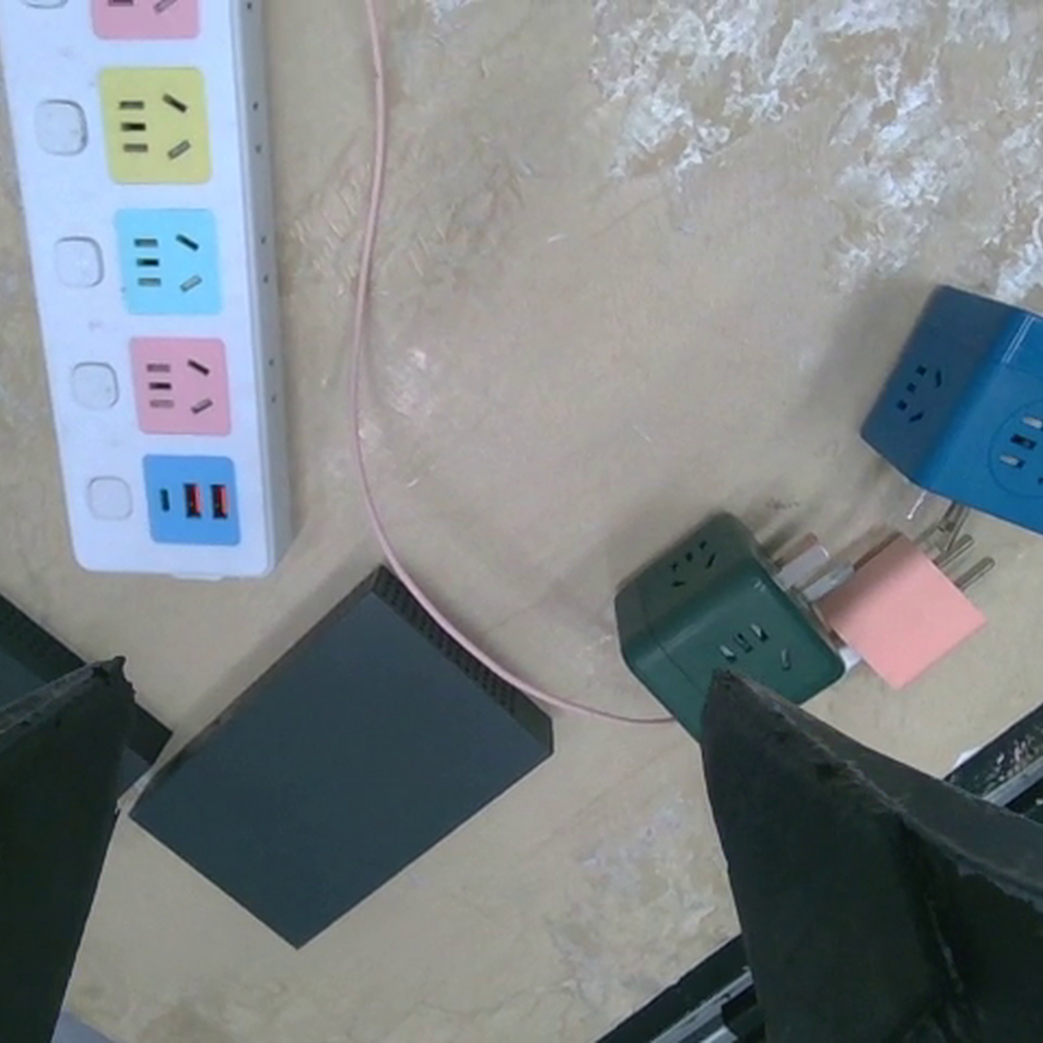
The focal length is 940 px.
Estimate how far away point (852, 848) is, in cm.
9.1
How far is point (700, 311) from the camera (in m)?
0.331
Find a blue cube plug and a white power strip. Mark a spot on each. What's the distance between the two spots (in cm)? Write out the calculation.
Blue cube plug: pixel (1018, 413), depth: about 27.6 cm
White power strip: pixel (135, 74), depth: about 28.9 cm
Offset across the image: about 28.8 cm
Depth offset = 28.9 - 27.6 = 1.3 cm
Total distance = sqrt(offset across the image^2 + depth offset^2) = sqrt(28.8^2 + 1.3^2) = 28.8 cm
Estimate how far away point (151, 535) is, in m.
0.345
